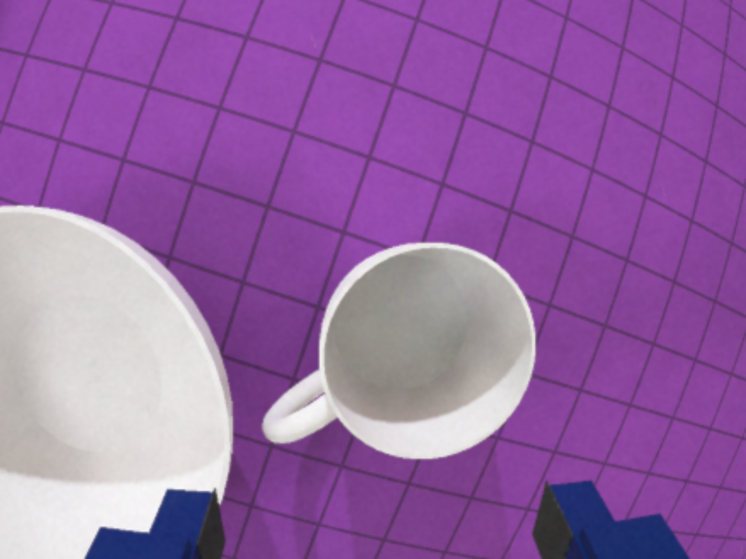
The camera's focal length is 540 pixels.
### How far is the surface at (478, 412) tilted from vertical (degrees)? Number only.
4

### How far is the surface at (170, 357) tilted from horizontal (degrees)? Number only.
33

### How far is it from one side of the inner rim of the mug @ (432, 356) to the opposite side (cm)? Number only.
8

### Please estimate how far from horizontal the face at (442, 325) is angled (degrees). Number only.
0

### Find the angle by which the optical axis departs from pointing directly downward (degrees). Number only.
10

